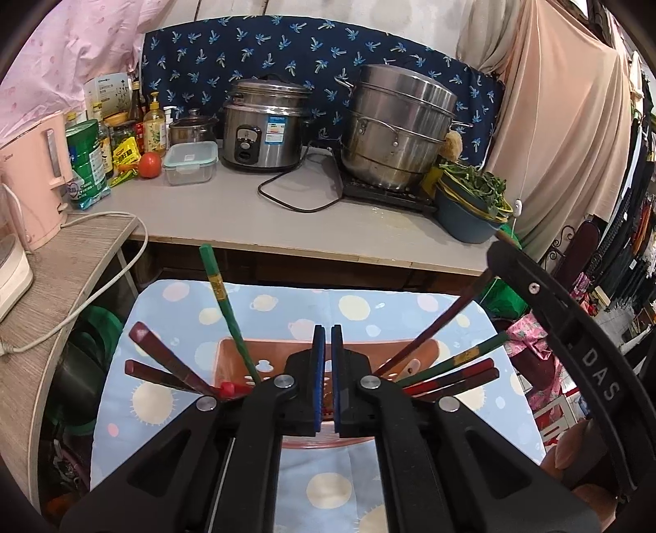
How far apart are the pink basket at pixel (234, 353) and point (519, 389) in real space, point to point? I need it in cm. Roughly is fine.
48 cm
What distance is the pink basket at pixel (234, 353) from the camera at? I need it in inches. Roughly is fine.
7 in
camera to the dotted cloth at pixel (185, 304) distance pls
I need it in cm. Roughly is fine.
35 cm
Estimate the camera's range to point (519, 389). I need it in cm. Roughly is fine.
33 cm
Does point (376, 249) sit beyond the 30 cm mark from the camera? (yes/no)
Yes
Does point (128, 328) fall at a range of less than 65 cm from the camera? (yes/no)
Yes
